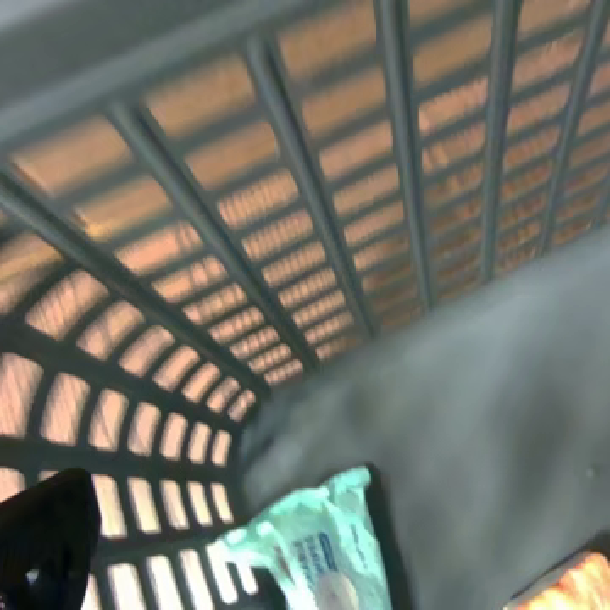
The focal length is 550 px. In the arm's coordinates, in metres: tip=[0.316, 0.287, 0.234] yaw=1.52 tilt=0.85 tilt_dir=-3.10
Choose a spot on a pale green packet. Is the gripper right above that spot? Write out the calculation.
Pale green packet: at (309, 539)
Spot straight below the gripper: (398, 521)
Offset right in the image ≈ -0.041 m
Offset up in the image ≈ -0.009 m
Image right, in the arm's axes = (cos(yaw), sin(yaw)) = (cos(1.52), sin(1.52)) = (0.051, 0.999)
Image up, in the arm's axes = (-sin(yaw), cos(yaw)) = (-0.999, 0.051)
Move = offset right · image right + offset up · image up = -0.041 · (0.051, 0.999) + (-0.009) · (-0.999, 0.051) = (0.007, -0.041) m
Target = tip + move = (0.316, 0.287) + (0.007, -0.041) = (0.323, 0.246) m
Length of the move = √(0.007² + (-0.041)²) = 0.042 m
Lined up (within 0.02 m)? 0.042 ≥ 0.02, so no
